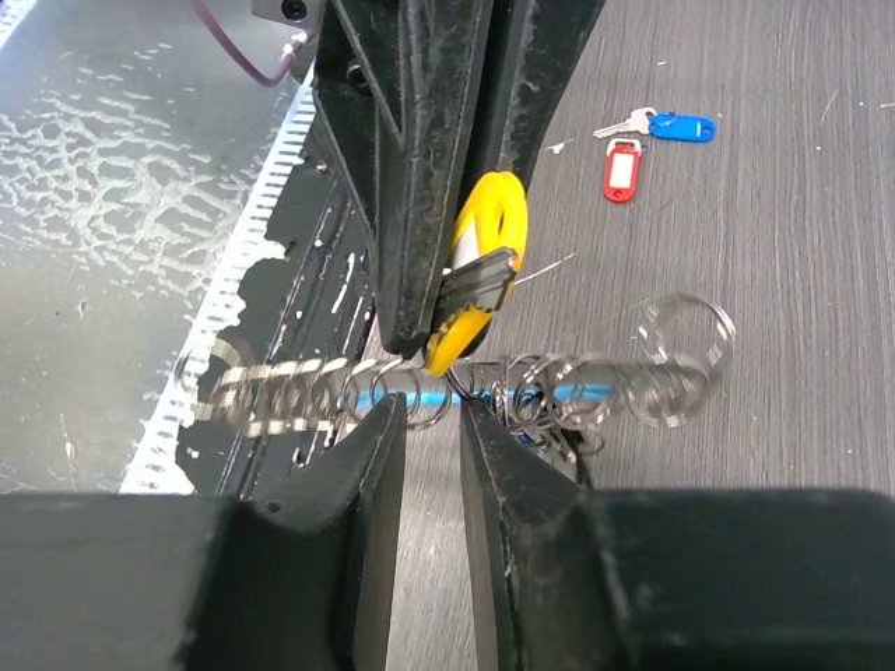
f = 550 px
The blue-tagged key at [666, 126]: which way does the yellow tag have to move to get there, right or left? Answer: right
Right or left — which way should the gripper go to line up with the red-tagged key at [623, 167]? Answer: right
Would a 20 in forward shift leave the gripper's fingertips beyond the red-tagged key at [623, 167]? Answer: Yes.
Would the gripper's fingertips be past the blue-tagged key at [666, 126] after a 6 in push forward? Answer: No.
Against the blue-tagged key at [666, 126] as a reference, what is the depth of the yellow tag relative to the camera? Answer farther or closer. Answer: closer
